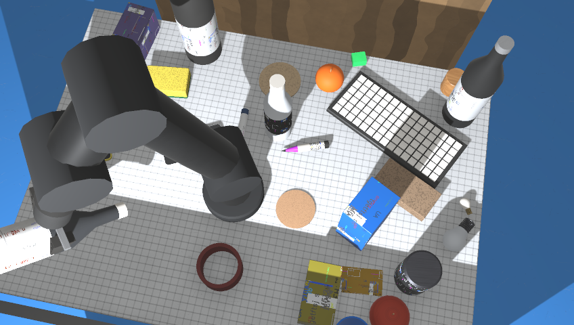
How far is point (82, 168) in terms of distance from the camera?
2.460 ft

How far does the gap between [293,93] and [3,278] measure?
0.743 metres

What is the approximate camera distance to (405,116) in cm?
129.1

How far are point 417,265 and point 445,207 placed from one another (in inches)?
8.11

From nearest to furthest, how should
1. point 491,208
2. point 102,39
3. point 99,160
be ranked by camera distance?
point 102,39
point 99,160
point 491,208

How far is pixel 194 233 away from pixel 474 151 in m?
0.650

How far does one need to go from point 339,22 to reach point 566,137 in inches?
38.48

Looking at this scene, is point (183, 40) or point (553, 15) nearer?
point (183, 40)

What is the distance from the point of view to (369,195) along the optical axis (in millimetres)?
1076

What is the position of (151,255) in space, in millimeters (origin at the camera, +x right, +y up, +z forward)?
(-285, -197, 1195)

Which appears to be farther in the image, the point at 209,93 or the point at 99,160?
the point at 209,93

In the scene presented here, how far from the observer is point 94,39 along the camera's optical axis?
2.223 feet

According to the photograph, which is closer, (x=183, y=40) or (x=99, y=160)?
(x=99, y=160)

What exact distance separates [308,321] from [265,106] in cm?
43.4

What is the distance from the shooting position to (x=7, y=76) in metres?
2.148

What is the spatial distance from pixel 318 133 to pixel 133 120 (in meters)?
0.675

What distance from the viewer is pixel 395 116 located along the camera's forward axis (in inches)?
50.92

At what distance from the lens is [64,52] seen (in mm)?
2185

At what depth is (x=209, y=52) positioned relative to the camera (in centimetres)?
131.0

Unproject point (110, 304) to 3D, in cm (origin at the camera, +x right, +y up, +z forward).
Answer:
(-36.2, -29.1, 116.0)

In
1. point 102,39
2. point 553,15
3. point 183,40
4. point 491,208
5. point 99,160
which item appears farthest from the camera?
point 553,15

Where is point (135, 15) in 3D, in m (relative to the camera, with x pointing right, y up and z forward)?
(-0.350, 0.341, 1.309)

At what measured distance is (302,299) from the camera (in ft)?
3.593
